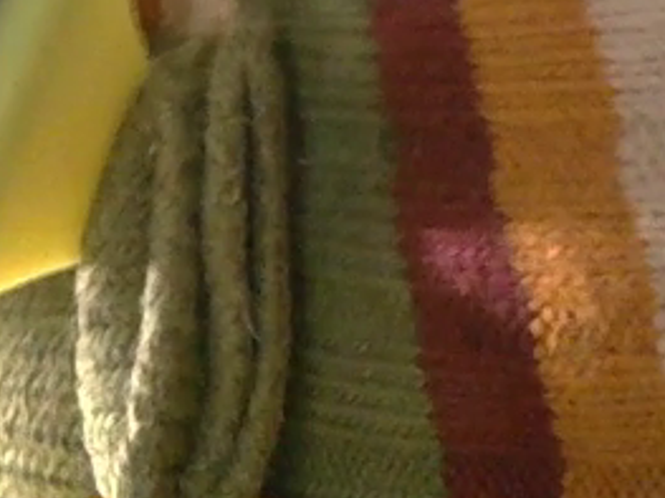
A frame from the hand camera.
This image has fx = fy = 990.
<question>Is the spot at 385,218 less than 2 inches from the camera? Yes or no?</question>
<answer>no</answer>
<question>Roughly how far is the spot at 115,284 from the spot at 56,188 in the actual scene?</question>
<answer>0.5 inches</answer>
<question>Estimate, in the real 3D scene, the distance from the spot at 385,218 to the spot at 360,496.</question>
<answer>1.0 inches</answer>
<question>The spot at 281,342 is how far from the spot at 623,423?</question>
<answer>1.1 inches</answer>
